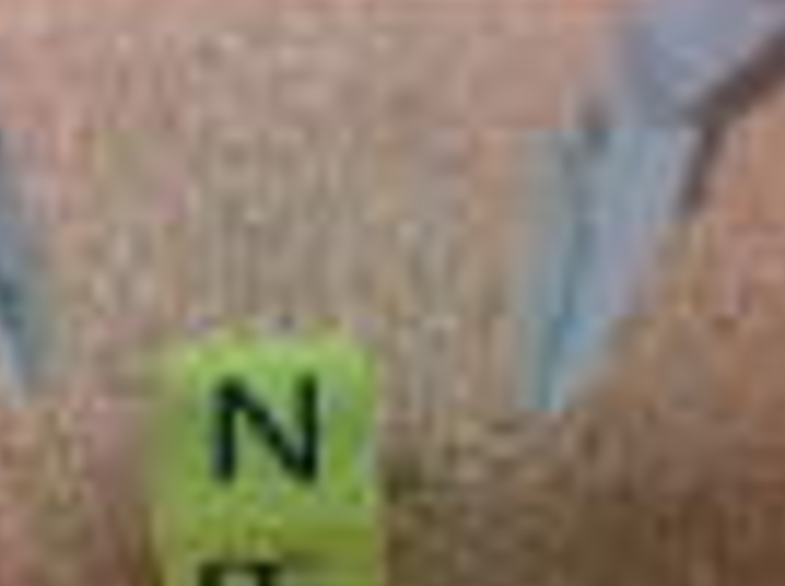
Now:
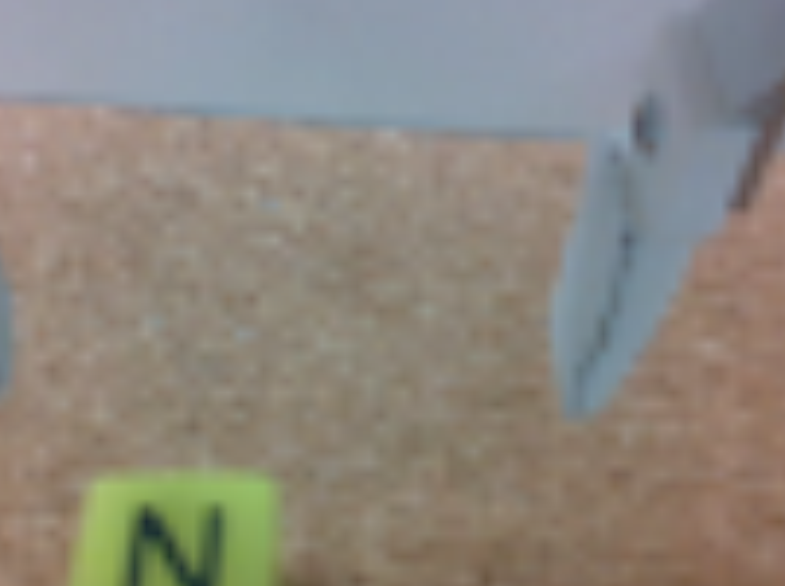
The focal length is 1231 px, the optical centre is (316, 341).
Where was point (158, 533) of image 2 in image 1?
[247, 405]
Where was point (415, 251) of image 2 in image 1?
[472, 100]
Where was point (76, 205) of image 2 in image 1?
[93, 71]
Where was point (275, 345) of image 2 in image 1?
[331, 208]
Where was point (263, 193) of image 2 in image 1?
[297, 48]
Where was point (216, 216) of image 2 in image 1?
[249, 75]
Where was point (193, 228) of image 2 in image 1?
[225, 89]
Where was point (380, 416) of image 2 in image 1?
[456, 276]
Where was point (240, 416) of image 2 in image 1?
[300, 285]
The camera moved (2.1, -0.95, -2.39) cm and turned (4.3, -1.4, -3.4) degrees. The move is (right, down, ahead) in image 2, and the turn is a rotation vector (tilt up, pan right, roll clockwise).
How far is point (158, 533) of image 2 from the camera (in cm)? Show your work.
Same point in image 1: (247, 405)
Lens distortion: small
Without the rotation = (247, 405) rotated by (-4.3, 1.4, 3.4) degrees = (270, 495)
Shift in x = 270 - 158 = 112 px
Pixels from centre = 270 - 316 = -46 px
Depth = (focal length * move right - pixels from centre * move ahead) / shift = (1231 * 2.1 - (-46) * (-2.39)) / 112 = (2585.1 - 109.94) / 112 = 2475.16 / 112 = 22.1 cm
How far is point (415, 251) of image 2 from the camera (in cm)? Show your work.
Same point in image 1: (472, 100)
Lens distortion: small
Without the rotation = (472, 100) rotated by (-4.3, 1.4, 3.4) degrees = (512, 204)
Shift in x = 512 - 415 = 97 px
Pixels from centre = 512 - 316 = 196 px
Depth = (focal length * move right - pixels from centre * move ahead) / shift = (1231 * 2.1 - 196 * (-2.39)) / 97 = (2585.1 - (-468.44)) / 97 = 3053.54 / 97 = 31.5 cm
